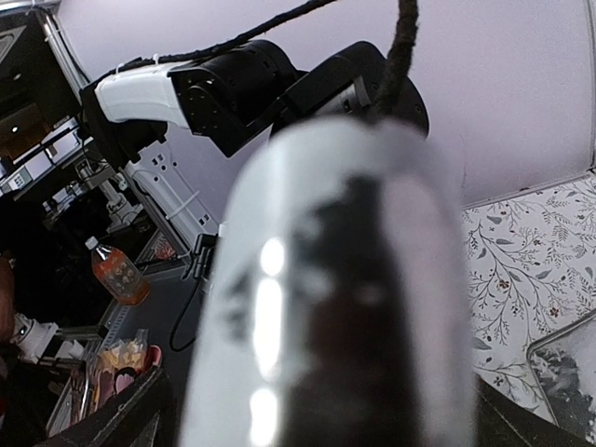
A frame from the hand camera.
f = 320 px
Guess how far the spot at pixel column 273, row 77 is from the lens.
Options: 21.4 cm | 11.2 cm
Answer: 21.4 cm
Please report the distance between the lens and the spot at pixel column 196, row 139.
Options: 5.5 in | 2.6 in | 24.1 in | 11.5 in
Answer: 24.1 in
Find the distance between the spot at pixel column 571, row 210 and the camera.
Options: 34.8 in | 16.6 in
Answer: 16.6 in
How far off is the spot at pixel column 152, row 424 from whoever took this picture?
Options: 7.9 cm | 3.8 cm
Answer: 7.9 cm
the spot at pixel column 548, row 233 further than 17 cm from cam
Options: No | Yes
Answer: Yes
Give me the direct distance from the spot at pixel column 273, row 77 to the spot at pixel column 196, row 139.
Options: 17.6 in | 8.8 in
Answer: 17.6 in
